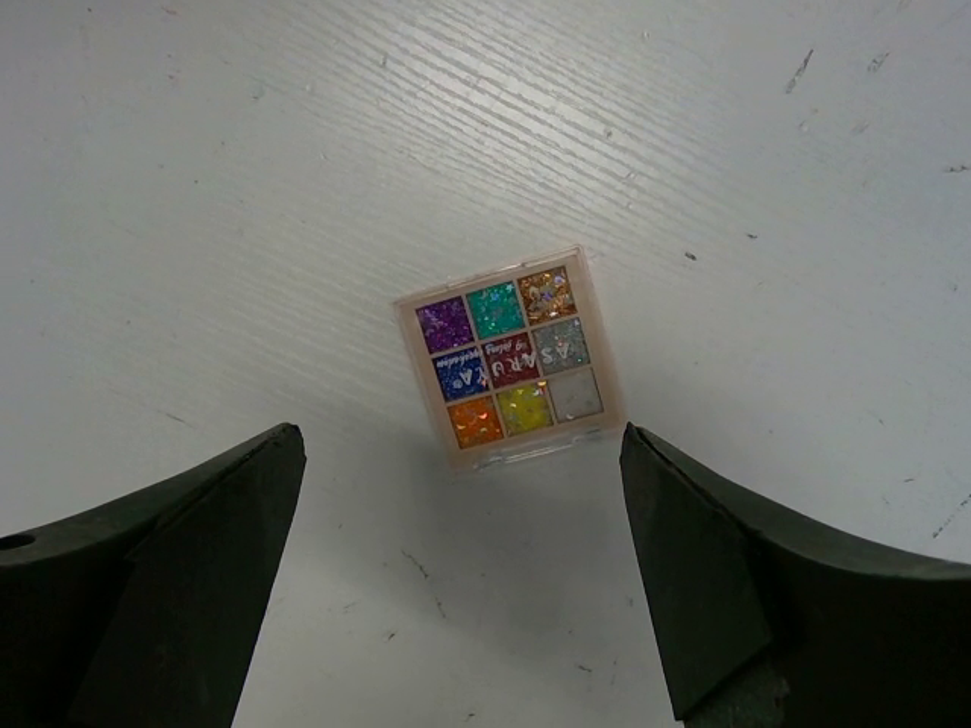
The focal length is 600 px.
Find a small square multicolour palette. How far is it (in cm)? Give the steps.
Location: (510, 357)
Opposite edges: (423, 388), (604, 337)
Size in the image = sqrt((604 - 423)^2 + (388 - 337)^2) = 188 px
Physical size: about 7.0 cm
Distance from the camera = focal length * physical size / size in the image = 600 * 7.0 / 188 = 22.3 cm
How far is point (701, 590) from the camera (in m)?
0.10
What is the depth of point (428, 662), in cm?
25.5
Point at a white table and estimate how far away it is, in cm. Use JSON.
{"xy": [226, 182], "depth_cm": 21.7}
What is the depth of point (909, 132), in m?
0.20
